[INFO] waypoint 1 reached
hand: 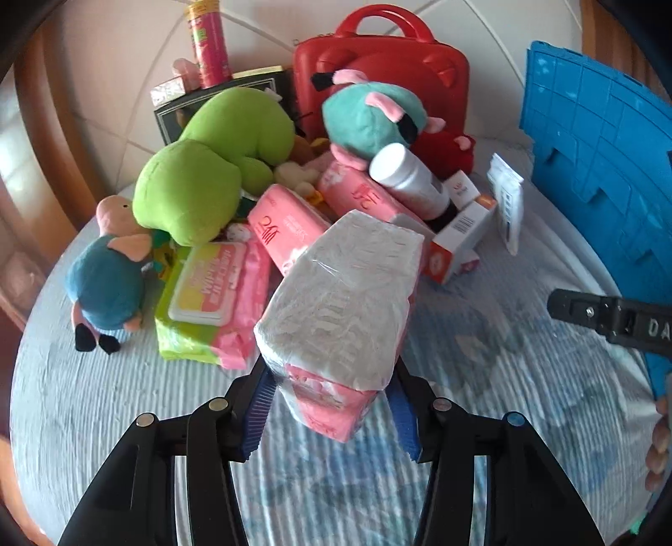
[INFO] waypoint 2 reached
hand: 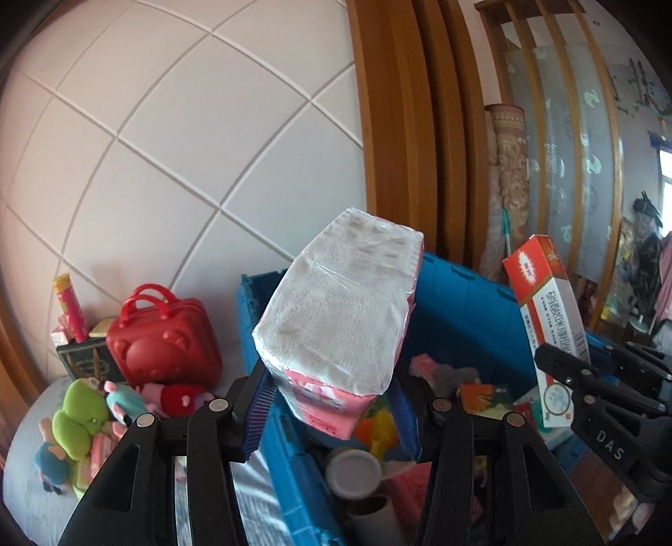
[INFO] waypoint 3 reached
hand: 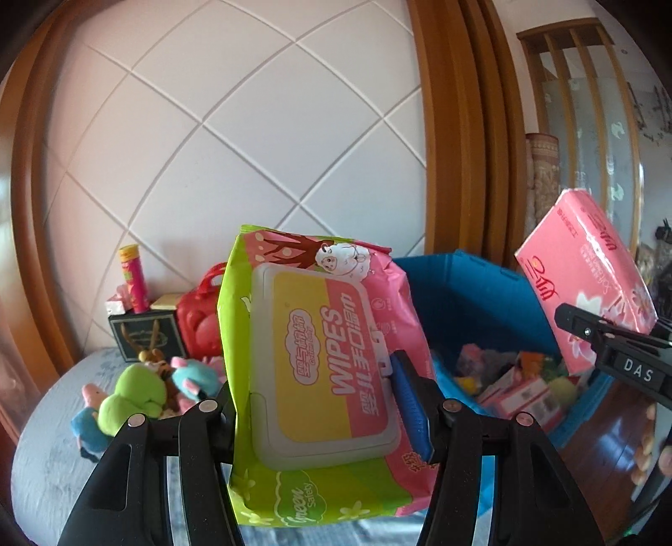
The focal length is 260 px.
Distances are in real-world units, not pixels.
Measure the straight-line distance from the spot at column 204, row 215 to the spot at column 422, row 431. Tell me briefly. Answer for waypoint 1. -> Looks like 22.9 cm.
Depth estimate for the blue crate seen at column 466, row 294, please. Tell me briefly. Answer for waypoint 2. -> 44.5 cm.
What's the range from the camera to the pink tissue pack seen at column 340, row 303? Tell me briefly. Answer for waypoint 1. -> 9.5 cm.
